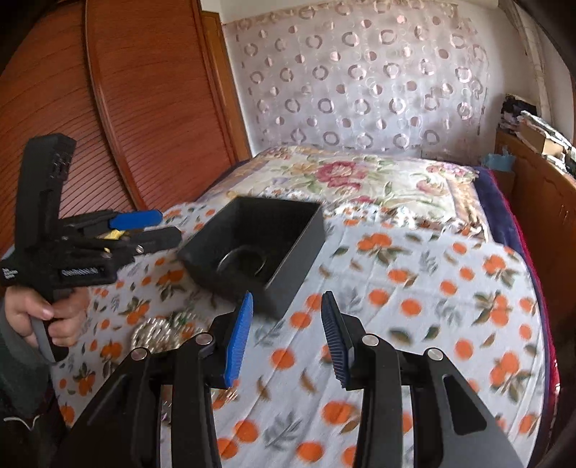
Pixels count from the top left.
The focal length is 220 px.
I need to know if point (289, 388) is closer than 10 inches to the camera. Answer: Yes
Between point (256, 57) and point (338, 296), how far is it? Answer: 90.3 inches
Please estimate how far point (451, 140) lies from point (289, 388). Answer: 82.7 inches
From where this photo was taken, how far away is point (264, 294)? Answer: 6.9 inches
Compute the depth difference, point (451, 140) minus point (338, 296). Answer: 44.9 inches
